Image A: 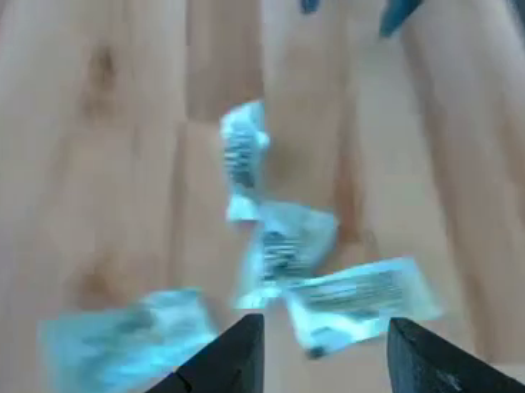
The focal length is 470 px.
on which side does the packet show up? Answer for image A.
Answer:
right
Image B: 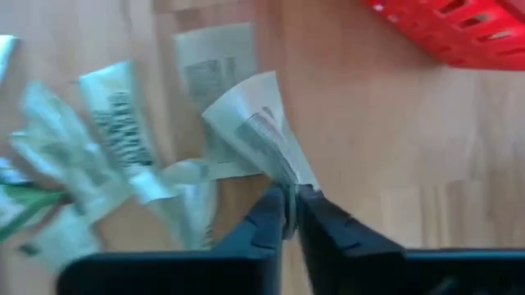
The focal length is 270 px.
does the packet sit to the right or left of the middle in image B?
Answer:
left
